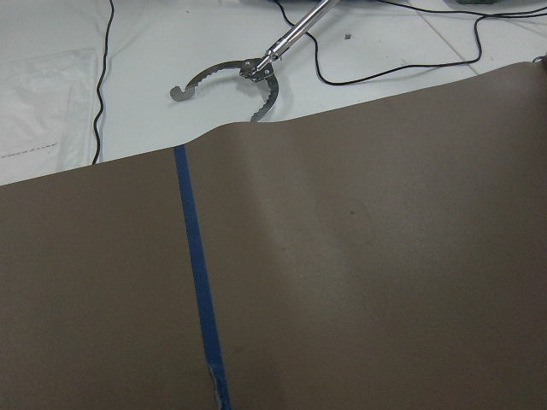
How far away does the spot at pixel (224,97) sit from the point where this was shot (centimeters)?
I'd say 56.3 cm.
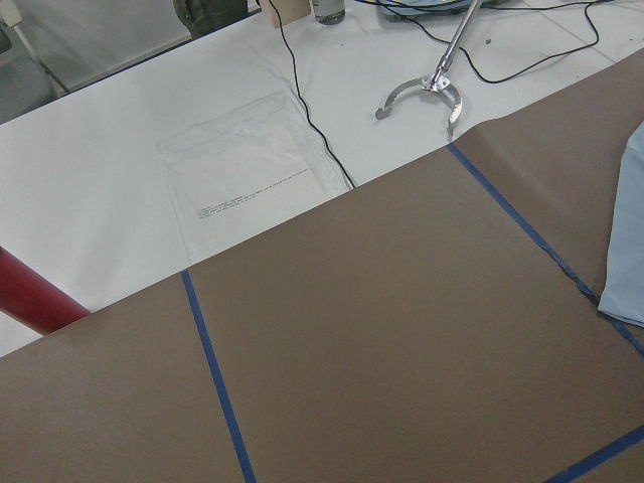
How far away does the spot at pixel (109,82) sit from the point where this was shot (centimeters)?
I'd say 106.6 cm.
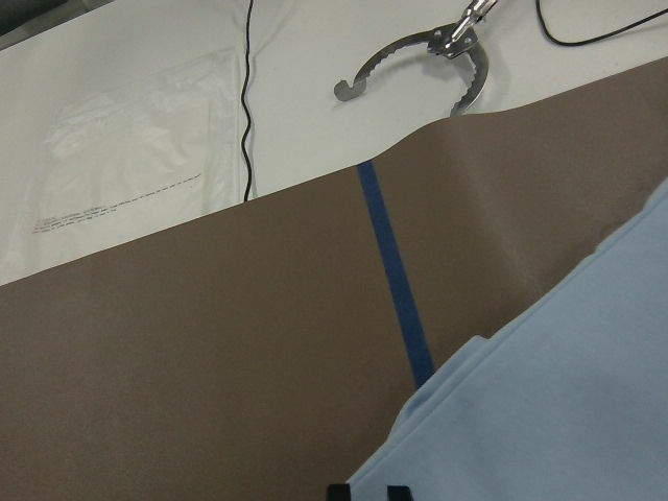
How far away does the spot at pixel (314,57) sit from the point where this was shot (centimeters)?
I'd say 57.2 cm.
